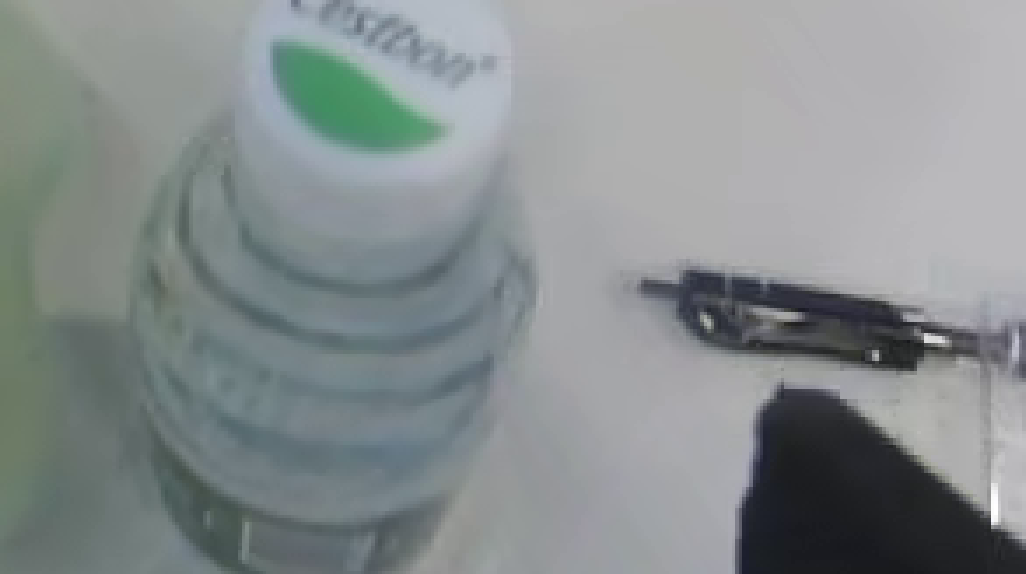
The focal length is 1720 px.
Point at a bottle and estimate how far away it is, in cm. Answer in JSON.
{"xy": [330, 274], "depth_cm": 21.1}
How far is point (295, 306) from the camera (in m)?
0.217
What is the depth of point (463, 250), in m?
0.214
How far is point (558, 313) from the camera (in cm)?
36.1
